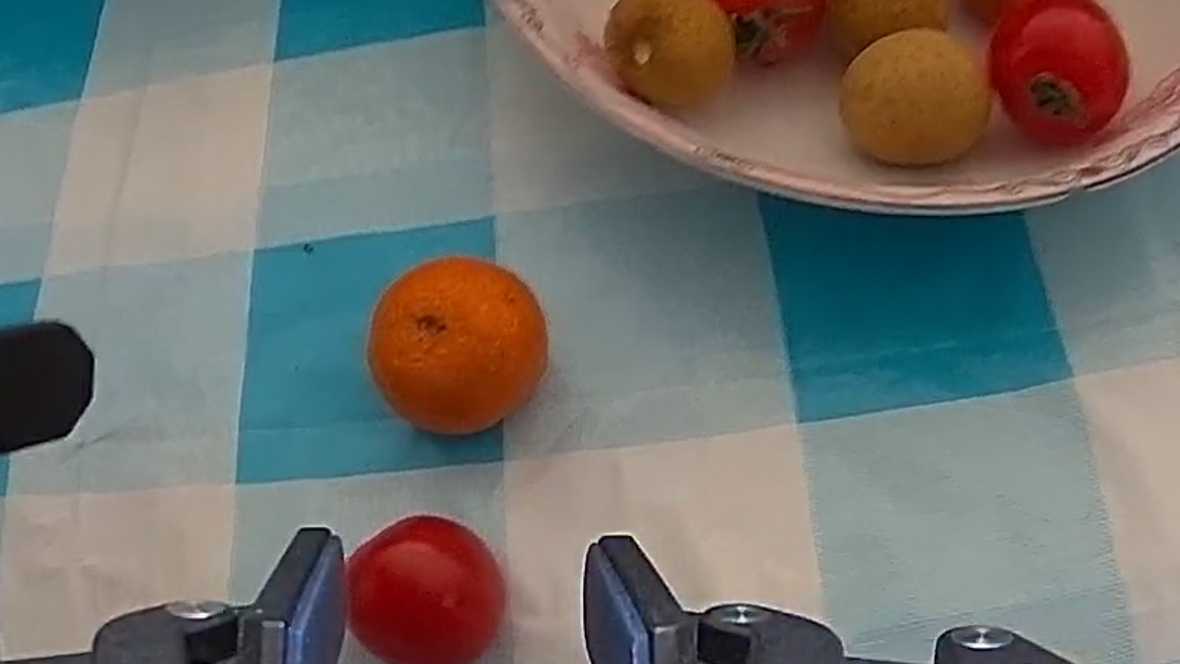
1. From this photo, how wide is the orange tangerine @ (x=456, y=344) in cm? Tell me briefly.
The real width of the orange tangerine @ (x=456, y=344) is roughly 3.3cm.
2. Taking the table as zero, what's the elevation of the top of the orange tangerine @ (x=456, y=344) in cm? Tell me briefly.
The top of the orange tangerine @ (x=456, y=344) is 2.7cm above the table.
